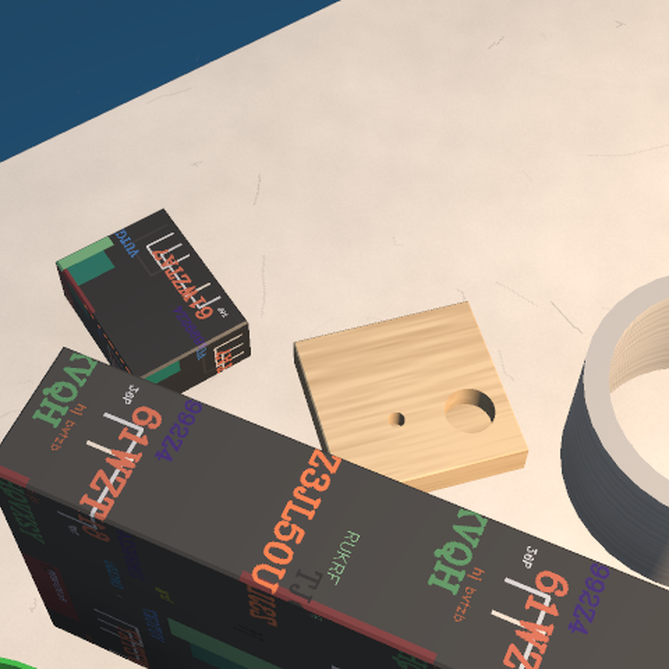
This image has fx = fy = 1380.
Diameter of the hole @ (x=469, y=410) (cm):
1.7 centimetres
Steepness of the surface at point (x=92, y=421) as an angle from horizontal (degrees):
0°
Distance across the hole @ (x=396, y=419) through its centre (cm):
0.6 centimetres
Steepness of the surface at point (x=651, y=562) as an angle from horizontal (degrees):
90°
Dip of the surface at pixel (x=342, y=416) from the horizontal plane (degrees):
0°
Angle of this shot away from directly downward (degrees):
33°
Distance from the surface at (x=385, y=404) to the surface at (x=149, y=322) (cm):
8.3 centimetres
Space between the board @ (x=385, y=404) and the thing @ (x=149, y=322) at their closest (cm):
1.5 centimetres
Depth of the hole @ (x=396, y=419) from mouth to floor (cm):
0.8 centimetres
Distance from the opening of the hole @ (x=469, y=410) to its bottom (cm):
1.0 centimetres
